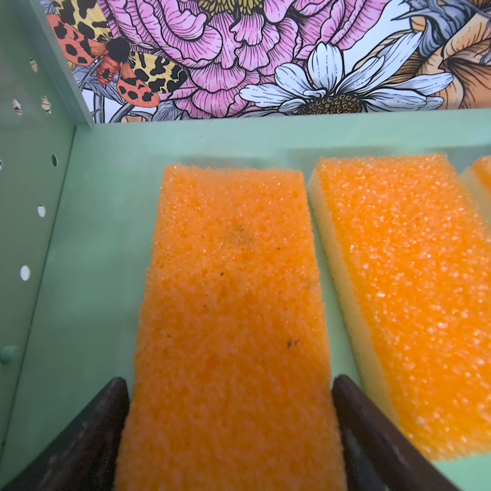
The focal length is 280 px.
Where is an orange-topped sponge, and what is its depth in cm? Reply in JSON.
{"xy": [231, 422], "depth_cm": 7.9}
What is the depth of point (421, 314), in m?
0.104
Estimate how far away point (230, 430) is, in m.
0.078
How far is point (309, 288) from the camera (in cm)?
10.3
